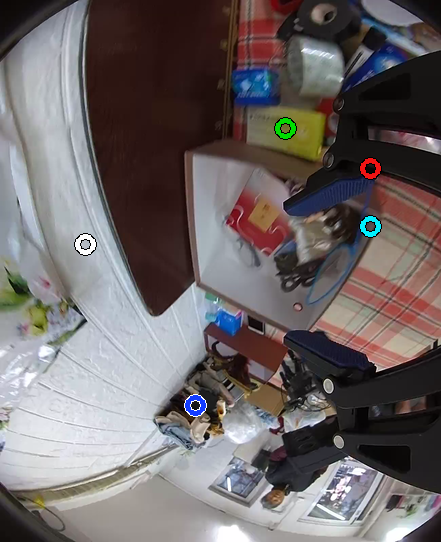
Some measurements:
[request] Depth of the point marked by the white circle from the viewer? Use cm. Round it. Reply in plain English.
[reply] The distance from the camera to the point marked by the white circle comes out to 21 centimetres.
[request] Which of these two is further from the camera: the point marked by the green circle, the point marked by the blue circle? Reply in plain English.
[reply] Comparing the point marked by the blue circle and the point marked by the green circle, the more distant object is the point marked by the blue circle.
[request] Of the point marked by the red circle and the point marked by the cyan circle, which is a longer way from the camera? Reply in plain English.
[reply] Checking the point marked by the red circle against the point marked by the cyan circle, the farther from the camera turns out to be the point marked by the cyan circle.
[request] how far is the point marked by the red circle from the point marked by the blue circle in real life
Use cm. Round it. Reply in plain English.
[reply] distance from the point marked by the blue circle to the point marked by the red circle is roughly 88 centimetres
